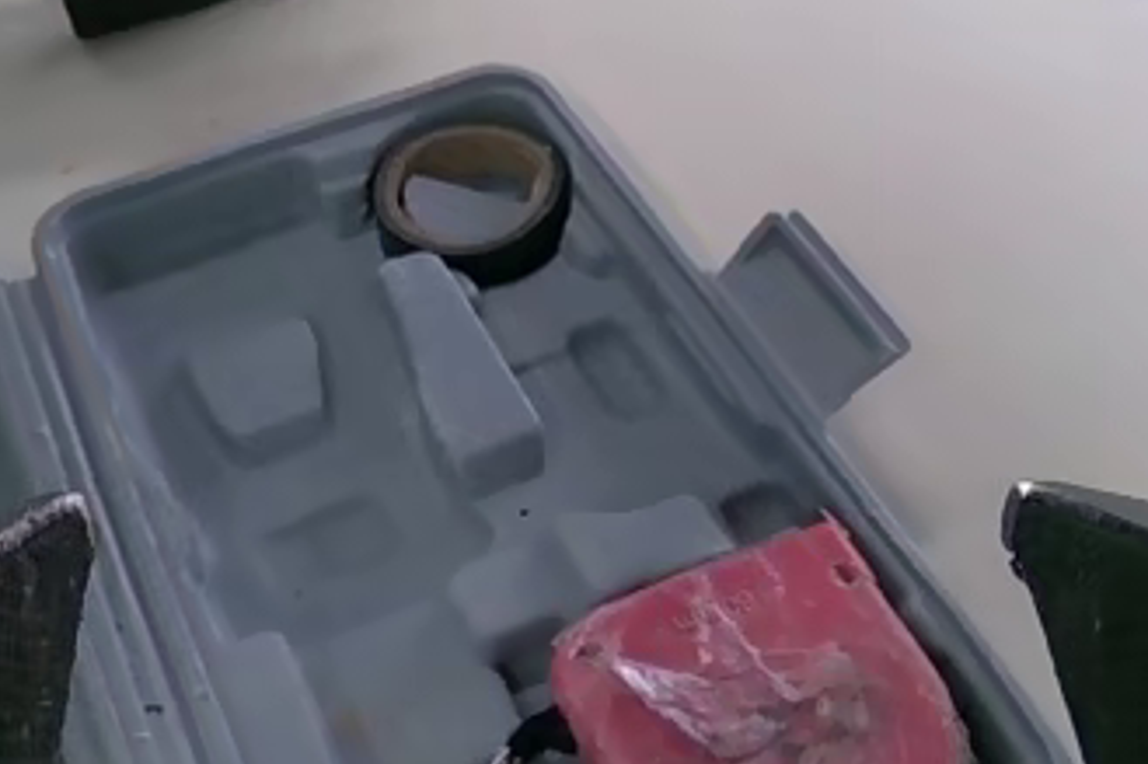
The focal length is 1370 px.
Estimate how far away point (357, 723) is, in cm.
22.8
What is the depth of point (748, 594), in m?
0.226
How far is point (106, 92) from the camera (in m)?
0.346
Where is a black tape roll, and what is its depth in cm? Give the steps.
Location: (469, 158)
Edges: (371, 205), (570, 205)
Span in pixels = 570 − 371 = 199 px
Real span ≈ 4.3 cm
Distance from the camera = focal length × real span ÷ span in pixels = 1370 × 4.3 ÷ 199 = 29.6 cm
